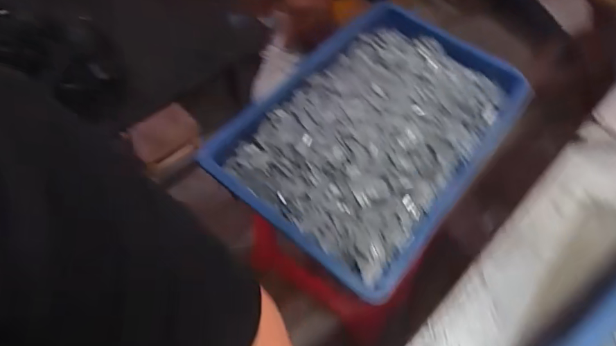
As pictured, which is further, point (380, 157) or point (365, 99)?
point (365, 99)

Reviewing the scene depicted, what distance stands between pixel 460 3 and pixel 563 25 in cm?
44.8

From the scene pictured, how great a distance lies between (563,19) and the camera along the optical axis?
4.720 feet

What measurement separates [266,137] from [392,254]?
0.808 feet

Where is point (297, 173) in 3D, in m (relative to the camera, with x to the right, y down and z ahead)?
(-0.013, 0.000, 0.554)

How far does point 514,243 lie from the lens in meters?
0.372

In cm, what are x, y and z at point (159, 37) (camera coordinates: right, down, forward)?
(-37.5, -34.8, 102.8)

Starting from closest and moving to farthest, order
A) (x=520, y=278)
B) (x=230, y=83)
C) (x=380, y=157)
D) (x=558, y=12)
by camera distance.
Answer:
(x=520, y=278) → (x=380, y=157) → (x=230, y=83) → (x=558, y=12)

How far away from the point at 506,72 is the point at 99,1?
854 mm

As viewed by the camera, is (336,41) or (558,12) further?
(558,12)

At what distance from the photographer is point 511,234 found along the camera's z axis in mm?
374

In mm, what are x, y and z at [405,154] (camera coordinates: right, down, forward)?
(136, -25, 540)

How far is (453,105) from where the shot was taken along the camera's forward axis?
604mm

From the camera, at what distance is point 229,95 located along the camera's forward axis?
114.3 centimetres

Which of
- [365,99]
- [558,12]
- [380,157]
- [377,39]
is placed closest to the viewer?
[380,157]

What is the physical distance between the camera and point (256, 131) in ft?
1.939

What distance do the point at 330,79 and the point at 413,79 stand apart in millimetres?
137

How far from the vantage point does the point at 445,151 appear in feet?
1.832

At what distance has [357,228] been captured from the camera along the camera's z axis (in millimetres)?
509

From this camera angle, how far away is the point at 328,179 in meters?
0.535

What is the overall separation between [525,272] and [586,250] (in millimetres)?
66

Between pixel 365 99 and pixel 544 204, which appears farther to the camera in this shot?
pixel 365 99

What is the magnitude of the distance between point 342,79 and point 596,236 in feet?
1.316
